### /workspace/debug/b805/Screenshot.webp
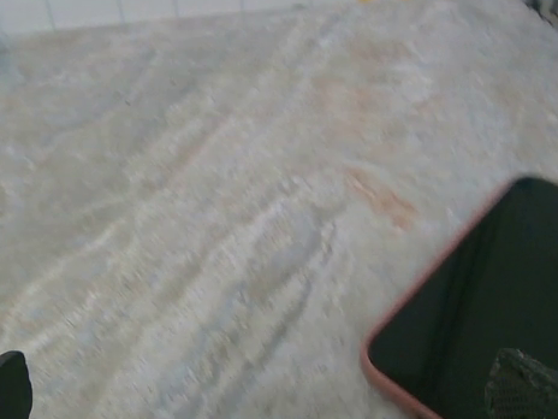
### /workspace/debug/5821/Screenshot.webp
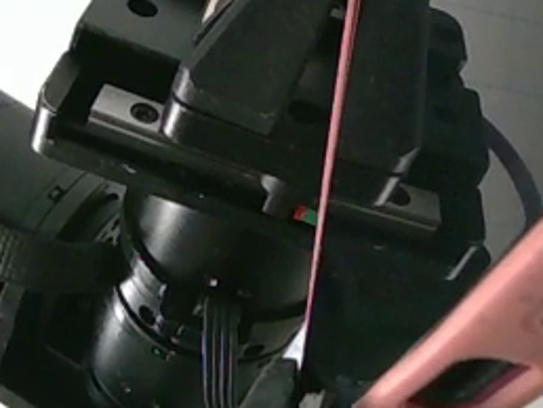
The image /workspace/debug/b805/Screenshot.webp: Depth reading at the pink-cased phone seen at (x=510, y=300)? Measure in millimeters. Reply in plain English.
It's roughly 198 millimeters from the lens.
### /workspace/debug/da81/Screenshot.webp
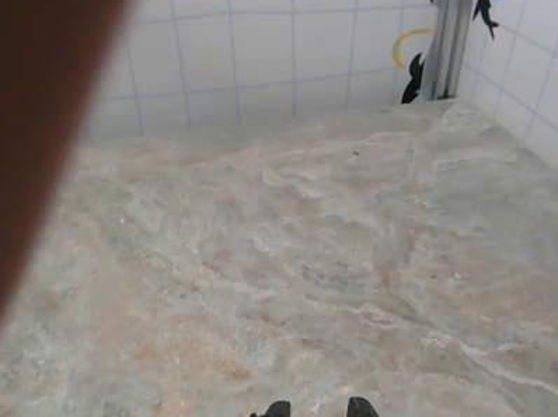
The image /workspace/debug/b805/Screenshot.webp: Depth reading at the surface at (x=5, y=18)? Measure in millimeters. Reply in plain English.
It's about 491 millimeters away.
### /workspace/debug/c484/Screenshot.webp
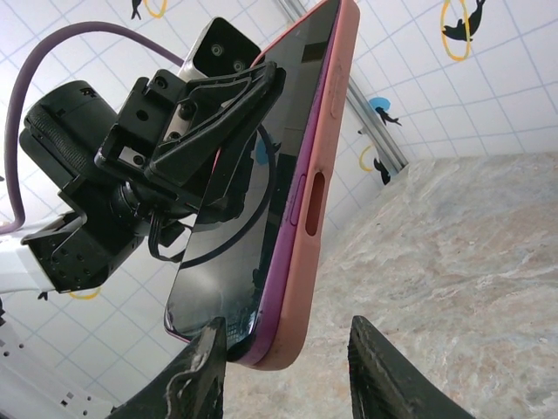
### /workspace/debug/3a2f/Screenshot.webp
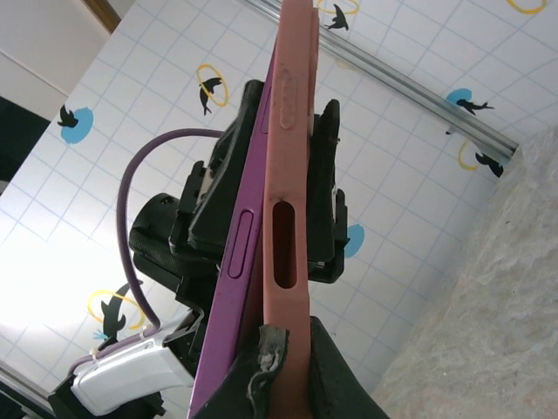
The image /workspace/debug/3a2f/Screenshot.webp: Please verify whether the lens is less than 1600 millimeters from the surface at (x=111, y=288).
yes
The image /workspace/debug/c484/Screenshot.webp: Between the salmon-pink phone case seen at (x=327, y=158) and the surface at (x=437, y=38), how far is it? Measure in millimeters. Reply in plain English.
About 589 millimeters apart.
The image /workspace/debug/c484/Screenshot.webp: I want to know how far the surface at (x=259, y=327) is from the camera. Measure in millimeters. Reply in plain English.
Maybe 92 millimeters.
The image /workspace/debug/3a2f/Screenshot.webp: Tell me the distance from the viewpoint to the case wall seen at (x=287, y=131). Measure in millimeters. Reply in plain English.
It's about 92 millimeters away.
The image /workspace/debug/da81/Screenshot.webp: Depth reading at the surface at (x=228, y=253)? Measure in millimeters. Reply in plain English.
Roughly 521 millimeters.
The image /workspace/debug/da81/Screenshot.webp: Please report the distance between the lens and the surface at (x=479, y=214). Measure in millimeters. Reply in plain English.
About 568 millimeters.
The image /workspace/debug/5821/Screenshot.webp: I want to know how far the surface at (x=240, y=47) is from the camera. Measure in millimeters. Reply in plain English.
That's 148 millimeters.
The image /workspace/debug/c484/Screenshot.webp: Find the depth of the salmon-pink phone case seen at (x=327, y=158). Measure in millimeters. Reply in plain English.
About 112 millimeters.
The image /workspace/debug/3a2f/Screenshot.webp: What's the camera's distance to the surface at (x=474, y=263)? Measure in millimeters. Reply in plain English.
Around 623 millimeters.
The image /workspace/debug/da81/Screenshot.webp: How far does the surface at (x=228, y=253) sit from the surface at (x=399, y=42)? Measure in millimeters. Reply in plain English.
It comes to 468 millimeters.
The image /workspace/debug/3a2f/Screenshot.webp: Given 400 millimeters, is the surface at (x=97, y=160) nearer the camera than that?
no
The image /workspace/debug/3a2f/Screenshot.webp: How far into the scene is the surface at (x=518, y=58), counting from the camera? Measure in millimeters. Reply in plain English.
About 576 millimeters from the camera.
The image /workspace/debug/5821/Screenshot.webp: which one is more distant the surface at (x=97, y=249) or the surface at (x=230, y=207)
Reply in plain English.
That would be the surface at (x=97, y=249).
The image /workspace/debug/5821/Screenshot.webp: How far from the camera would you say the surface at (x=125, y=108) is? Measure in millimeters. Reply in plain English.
I'd estimate 171 millimeters.
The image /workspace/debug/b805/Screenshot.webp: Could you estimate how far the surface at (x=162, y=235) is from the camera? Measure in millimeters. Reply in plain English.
Maybe 250 millimeters.
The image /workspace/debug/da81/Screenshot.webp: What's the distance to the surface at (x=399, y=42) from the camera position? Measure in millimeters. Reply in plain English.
I'd say 812 millimeters.
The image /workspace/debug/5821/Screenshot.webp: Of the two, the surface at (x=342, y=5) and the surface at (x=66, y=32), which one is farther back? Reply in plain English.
Looks like the surface at (x=66, y=32).
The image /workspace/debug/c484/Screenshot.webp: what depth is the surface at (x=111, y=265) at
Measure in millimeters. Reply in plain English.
286 millimeters from the camera.
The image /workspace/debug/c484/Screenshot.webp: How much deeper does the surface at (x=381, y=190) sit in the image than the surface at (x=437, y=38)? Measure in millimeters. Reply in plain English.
That's about 261 millimeters.
